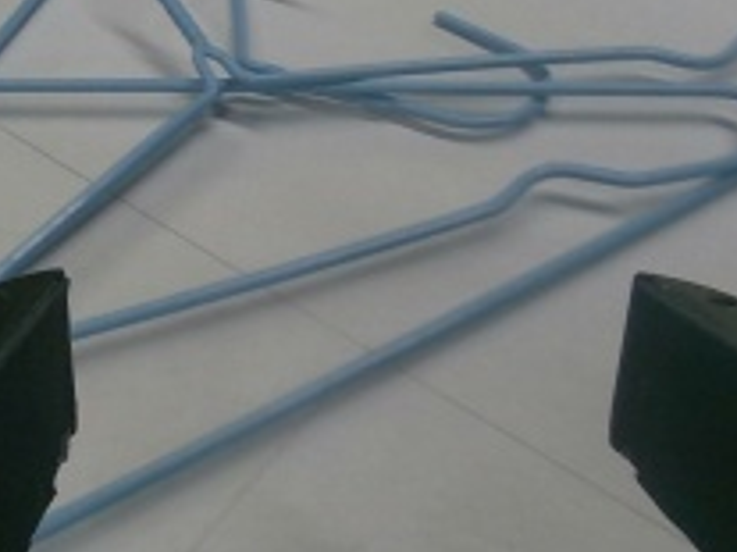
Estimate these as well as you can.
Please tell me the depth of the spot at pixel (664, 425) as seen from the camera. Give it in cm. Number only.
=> 9.4
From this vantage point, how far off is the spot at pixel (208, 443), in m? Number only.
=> 0.178
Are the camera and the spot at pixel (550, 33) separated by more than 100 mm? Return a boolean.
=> true
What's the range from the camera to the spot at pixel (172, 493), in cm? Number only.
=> 17.1
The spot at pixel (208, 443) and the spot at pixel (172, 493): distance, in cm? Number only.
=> 1.4
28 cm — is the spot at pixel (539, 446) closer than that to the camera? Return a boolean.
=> true
